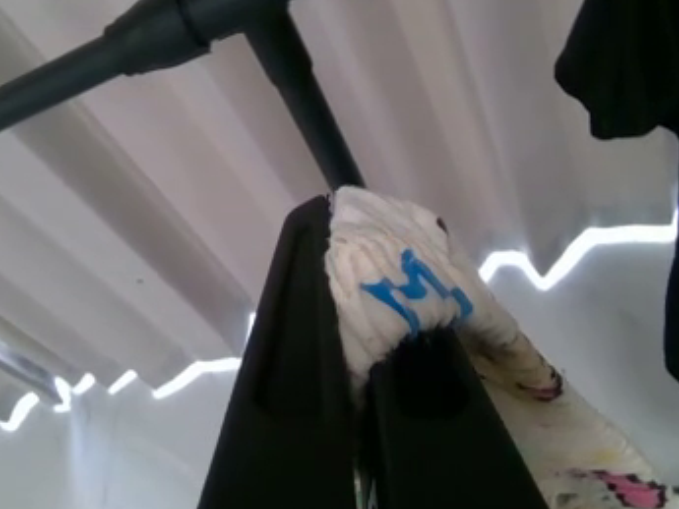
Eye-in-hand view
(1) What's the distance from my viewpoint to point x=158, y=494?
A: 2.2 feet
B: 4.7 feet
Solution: B
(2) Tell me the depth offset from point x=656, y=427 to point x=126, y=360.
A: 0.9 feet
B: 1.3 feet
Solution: B
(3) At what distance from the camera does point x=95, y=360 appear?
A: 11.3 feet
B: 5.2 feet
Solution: B
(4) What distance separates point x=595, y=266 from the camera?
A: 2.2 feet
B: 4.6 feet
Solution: B
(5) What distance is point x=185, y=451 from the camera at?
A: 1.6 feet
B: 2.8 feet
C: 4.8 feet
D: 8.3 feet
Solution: C
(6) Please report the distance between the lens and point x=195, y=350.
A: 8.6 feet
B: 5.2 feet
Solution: B
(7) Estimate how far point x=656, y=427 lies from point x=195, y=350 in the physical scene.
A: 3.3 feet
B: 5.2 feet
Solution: A
